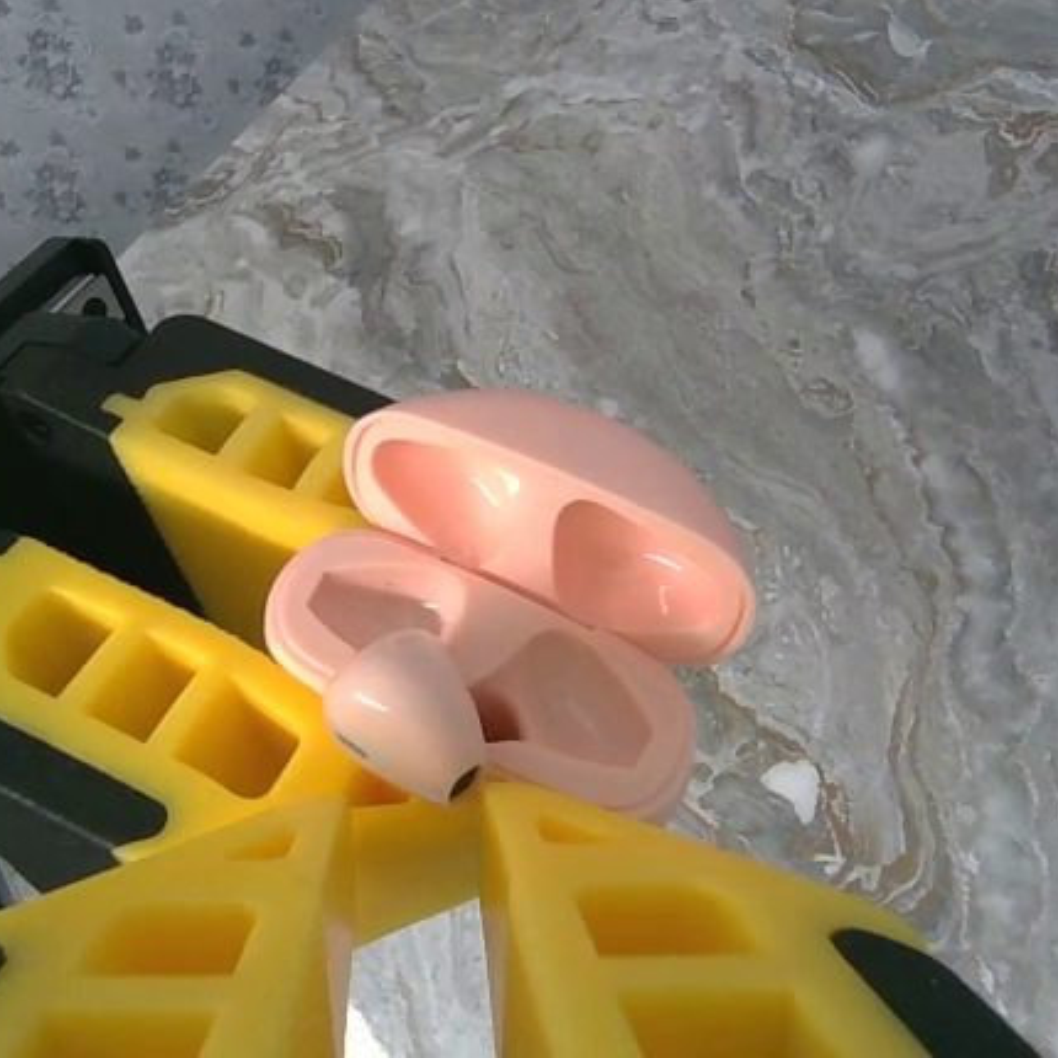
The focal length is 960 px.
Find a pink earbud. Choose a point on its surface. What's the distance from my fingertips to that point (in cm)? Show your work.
Where the fingertips would meet: at (415, 832), depth ≈ 9.3 cm
Pink earbud: at (407, 717), depth ≈ 8.7 cm
Forward = object depth - fingertip depth = 8.7 - 9.3 = -0.6 cm
Right of the fingertips ≈ -0.1 cm
Down from the fingertips ≈ -1.3 cm
Distance = √(forward² + right² + down²) = √((-0.6)² + (-0.1)² + (-1.3)²) = 1.4 cm
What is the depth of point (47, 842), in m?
0.098
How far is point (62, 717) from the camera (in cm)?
9.8
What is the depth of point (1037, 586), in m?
0.340
